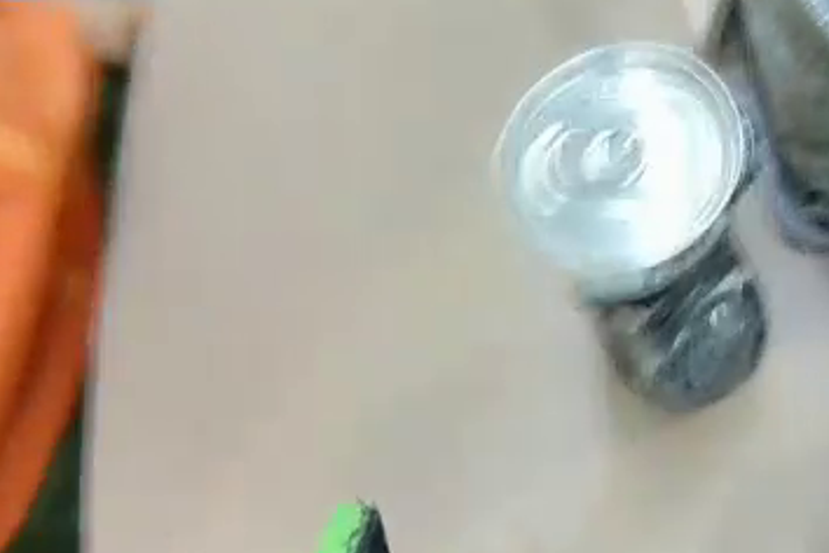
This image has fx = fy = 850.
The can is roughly 5cm across.
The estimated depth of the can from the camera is 18cm.
